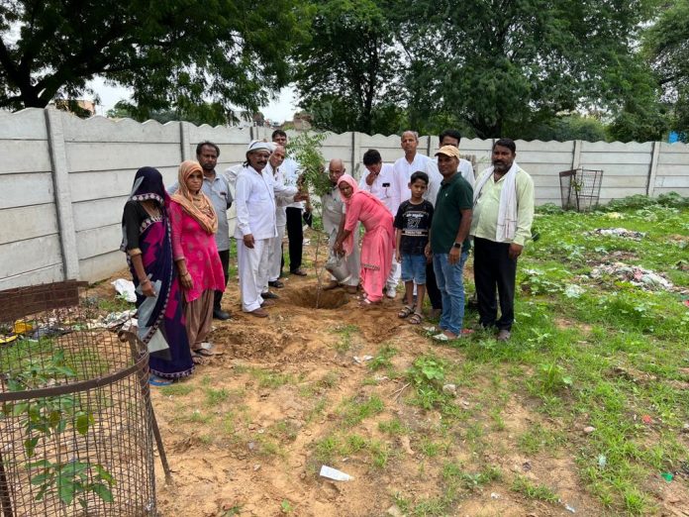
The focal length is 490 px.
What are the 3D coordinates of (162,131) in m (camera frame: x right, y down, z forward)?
(-2.43, -1.70, 6.50)

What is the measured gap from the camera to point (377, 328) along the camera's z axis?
4727 millimetres

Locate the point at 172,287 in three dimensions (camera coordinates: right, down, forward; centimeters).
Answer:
(-124, 21, 352)

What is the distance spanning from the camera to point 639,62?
51.8 feet

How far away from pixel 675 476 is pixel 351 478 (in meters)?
1.79

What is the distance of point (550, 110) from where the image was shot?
60.3 feet

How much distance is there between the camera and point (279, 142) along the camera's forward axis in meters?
6.04

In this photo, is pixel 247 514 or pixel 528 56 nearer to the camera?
pixel 247 514

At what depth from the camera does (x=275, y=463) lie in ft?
9.12

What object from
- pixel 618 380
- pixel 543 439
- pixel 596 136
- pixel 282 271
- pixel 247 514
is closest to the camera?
pixel 247 514

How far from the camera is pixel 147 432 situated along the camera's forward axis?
2.17 m

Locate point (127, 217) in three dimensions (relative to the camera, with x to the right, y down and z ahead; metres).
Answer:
(-1.44, -0.27, 3.23)

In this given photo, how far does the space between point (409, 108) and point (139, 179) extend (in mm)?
15193

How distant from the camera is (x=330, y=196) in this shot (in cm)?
567

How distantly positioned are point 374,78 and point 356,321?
51.5 ft

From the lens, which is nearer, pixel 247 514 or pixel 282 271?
pixel 247 514

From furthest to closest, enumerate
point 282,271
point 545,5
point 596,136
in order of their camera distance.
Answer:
1. point 596,136
2. point 545,5
3. point 282,271

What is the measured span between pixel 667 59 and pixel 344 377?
719 inches

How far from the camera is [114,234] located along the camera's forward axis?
5.83 m

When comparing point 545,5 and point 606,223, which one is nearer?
point 606,223

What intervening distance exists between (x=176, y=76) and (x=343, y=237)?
8.75 meters

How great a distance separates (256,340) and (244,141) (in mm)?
4882

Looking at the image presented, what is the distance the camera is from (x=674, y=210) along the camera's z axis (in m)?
11.5
